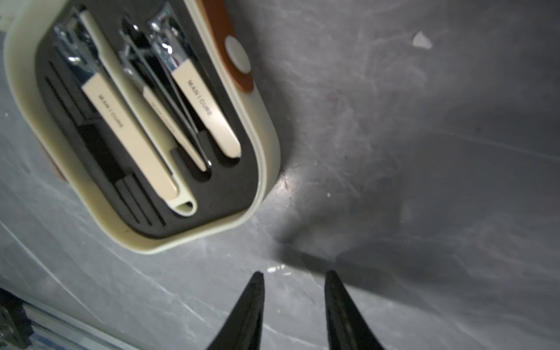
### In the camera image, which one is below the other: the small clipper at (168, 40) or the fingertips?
the fingertips

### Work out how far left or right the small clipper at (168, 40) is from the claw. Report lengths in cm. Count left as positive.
4.1

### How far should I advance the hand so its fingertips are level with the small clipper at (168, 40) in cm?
1.7

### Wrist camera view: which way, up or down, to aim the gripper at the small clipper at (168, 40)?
up

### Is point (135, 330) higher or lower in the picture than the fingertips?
lower

